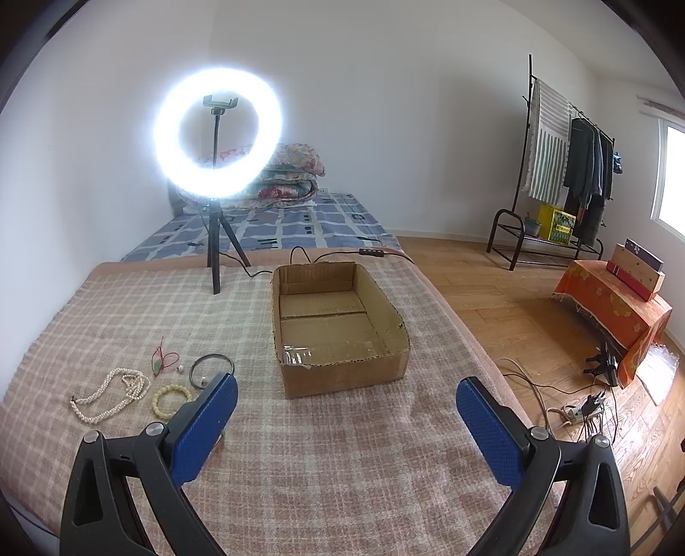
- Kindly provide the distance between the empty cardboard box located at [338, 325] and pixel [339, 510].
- 294 mm
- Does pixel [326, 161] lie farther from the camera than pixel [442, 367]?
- yep
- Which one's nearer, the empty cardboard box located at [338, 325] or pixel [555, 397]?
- the empty cardboard box located at [338, 325]
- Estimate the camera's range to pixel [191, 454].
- 62 mm
